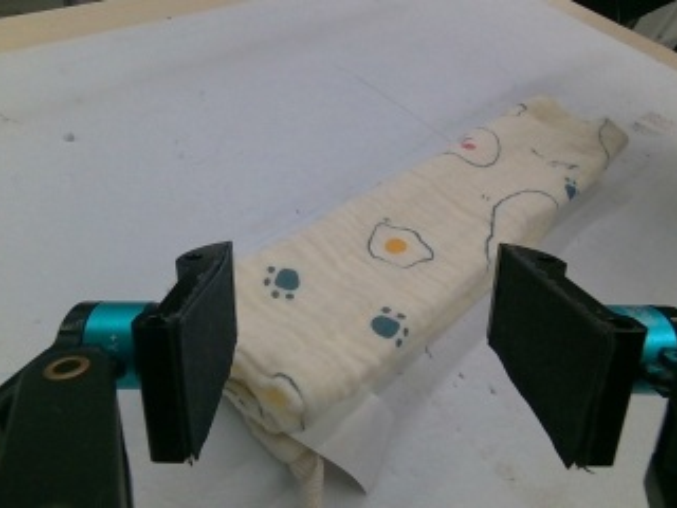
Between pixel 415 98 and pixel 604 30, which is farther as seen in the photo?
pixel 604 30

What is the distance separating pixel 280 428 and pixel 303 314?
4.2 cm

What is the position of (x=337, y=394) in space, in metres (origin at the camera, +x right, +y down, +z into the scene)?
(-0.001, 0.045, 0.147)

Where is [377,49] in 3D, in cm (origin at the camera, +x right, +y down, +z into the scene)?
(3.1, -16.5, 37.2)

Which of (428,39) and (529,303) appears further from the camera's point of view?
(428,39)

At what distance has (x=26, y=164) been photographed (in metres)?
0.22

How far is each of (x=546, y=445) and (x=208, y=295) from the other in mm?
163

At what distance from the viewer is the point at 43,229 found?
0.651 ft

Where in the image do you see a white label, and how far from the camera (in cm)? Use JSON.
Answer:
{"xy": [352, 449], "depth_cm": 15.9}

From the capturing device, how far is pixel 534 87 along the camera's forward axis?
0.38 metres

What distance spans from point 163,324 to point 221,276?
0.02 meters

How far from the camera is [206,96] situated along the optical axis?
286 mm

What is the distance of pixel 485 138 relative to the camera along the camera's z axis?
279mm

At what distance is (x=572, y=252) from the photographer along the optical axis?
26.3cm

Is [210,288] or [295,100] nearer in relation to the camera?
[210,288]

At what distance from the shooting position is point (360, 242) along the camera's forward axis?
205mm

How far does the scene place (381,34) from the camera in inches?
15.35

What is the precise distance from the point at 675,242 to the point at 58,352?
336 millimetres
